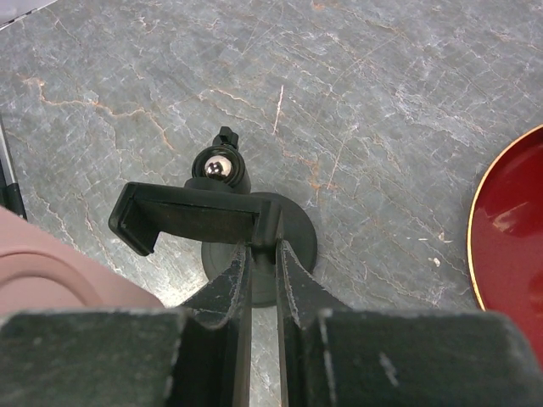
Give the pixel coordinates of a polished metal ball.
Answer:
[217,168]

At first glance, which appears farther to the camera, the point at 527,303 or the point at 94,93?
the point at 94,93

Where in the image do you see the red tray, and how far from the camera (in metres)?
[509, 229], 0.300 metres

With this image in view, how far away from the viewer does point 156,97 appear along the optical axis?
0.41 metres

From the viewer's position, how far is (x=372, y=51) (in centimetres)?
39.7

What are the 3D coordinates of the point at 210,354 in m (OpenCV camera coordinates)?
(-0.009, 0.022, 0.047)

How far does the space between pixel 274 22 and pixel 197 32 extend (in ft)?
0.34

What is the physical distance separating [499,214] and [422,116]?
12.6 centimetres

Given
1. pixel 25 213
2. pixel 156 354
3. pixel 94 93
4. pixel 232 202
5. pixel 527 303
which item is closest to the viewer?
pixel 156 354

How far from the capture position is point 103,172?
0.38m

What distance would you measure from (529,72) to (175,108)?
0.40 metres

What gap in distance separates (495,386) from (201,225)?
15.3cm

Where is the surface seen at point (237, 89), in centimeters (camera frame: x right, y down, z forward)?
(-3.9, -13.9, 40.1)

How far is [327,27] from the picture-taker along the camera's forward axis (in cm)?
41.9

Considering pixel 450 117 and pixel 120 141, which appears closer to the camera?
pixel 450 117

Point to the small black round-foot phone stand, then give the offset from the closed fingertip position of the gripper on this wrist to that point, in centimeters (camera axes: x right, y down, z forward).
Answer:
(191, 212), offset (-3.7, -1.7, 1.5)

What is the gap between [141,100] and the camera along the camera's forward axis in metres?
0.41

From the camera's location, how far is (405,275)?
30.1cm

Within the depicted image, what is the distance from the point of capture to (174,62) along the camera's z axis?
16.93 inches

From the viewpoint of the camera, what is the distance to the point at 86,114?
0.42 meters
